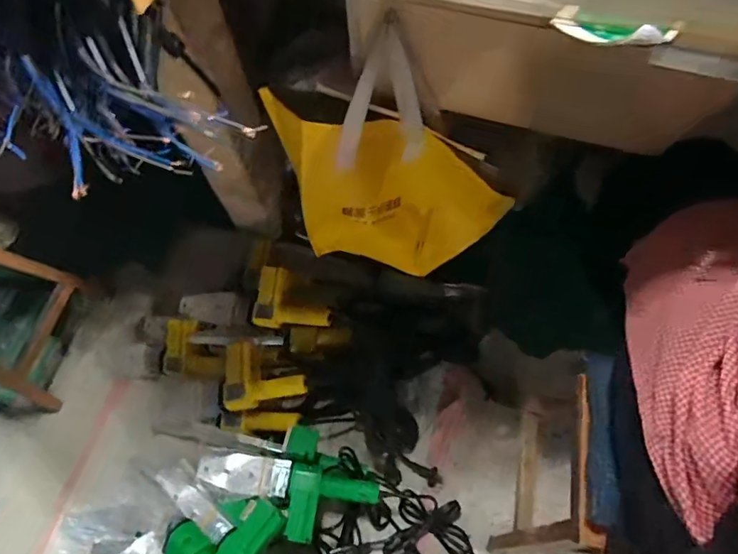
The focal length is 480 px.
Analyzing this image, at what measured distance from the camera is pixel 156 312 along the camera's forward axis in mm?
1083

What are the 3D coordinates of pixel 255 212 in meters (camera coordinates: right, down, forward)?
(-0.232, -0.132, 0.986)

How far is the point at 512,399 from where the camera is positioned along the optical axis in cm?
95.2

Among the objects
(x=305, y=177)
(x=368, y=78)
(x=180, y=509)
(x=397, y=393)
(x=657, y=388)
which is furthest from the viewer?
(x=397, y=393)

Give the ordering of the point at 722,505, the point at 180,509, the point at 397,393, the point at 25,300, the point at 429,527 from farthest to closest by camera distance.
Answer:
1. the point at 25,300
2. the point at 397,393
3. the point at 429,527
4. the point at 180,509
5. the point at 722,505

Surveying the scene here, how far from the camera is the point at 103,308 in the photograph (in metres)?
1.060

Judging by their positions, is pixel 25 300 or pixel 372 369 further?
pixel 25 300

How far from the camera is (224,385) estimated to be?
86.1cm

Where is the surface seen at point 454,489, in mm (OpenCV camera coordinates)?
(157, 392, 898)

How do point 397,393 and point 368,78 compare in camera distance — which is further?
point 397,393

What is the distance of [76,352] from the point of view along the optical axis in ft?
3.349

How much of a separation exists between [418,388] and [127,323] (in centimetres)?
65.1

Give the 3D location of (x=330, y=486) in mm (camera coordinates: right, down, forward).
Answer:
(-64, 346, 803)

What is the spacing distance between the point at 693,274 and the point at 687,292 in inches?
0.80

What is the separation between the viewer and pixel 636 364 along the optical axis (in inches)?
17.06

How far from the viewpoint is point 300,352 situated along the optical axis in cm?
92.4

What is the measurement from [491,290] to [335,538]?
0.573 meters

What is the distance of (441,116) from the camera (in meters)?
0.566

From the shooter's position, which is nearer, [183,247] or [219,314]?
[219,314]

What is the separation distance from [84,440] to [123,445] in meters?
0.101

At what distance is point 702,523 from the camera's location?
1.082 feet

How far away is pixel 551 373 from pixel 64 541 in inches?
37.95

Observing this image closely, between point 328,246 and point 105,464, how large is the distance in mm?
631
